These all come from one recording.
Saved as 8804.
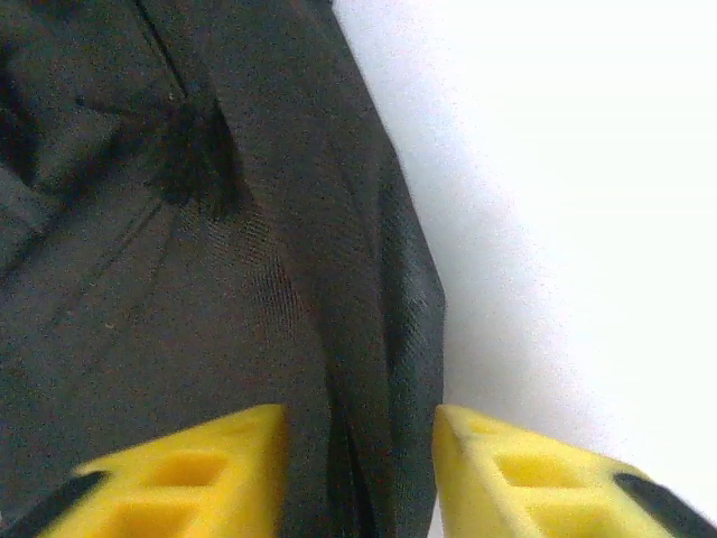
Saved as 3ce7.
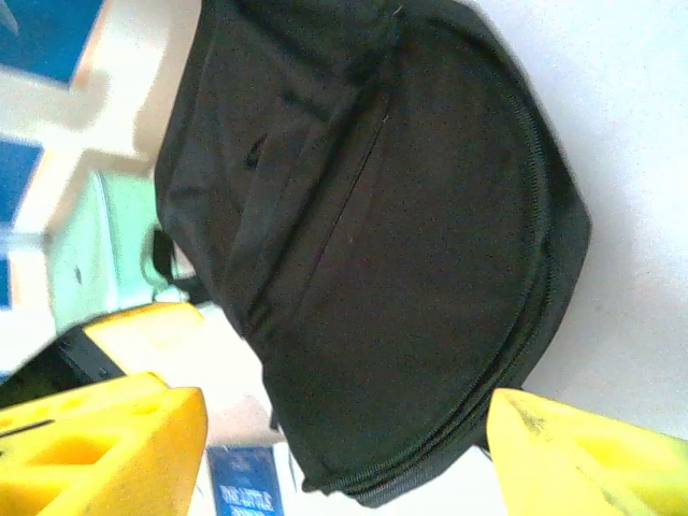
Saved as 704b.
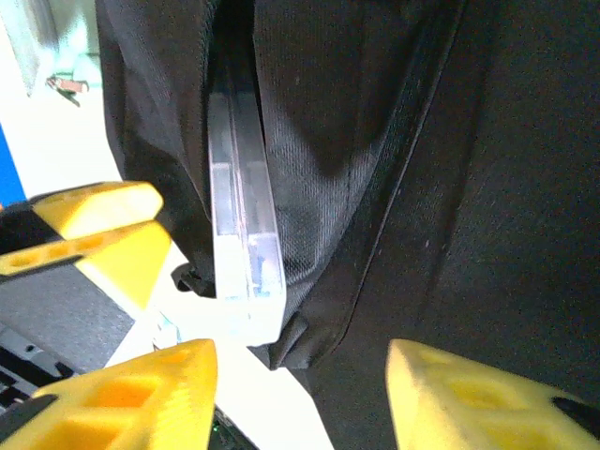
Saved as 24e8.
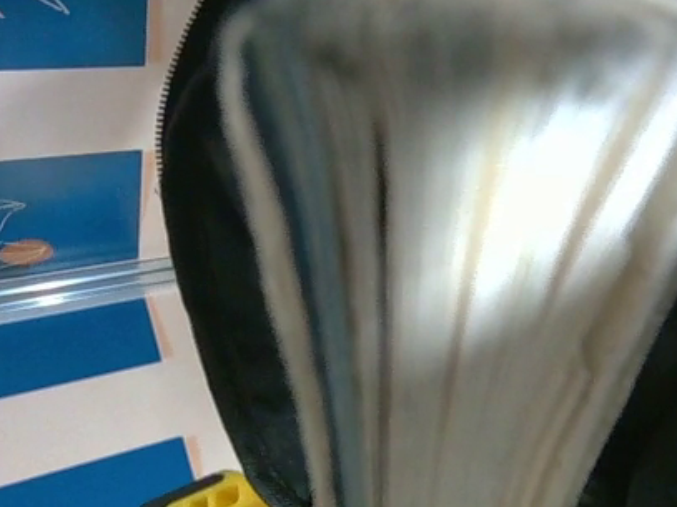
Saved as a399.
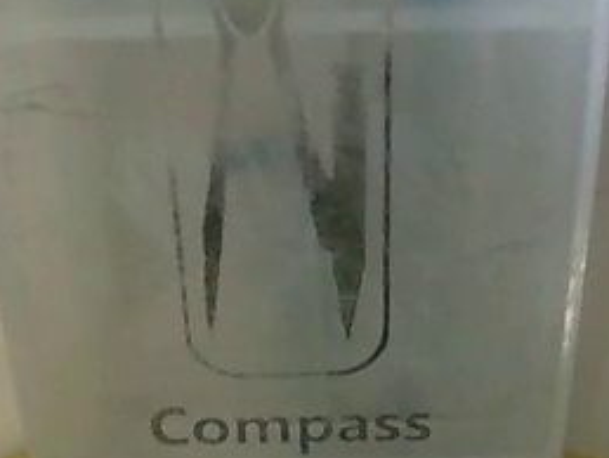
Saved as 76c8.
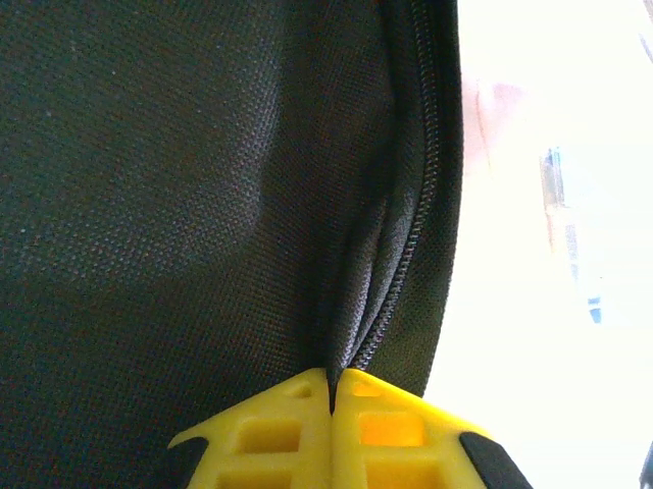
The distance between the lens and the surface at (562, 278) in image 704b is 9 cm.
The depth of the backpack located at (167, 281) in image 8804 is 17 cm.
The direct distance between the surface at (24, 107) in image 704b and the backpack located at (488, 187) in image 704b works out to 72 cm.
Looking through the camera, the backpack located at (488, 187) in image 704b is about 10 cm away.
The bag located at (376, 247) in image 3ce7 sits 27 cm from the camera.
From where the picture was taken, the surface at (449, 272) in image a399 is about 6 cm away.
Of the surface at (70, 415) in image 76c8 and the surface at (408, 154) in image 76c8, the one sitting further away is the surface at (408, 154) in image 76c8.
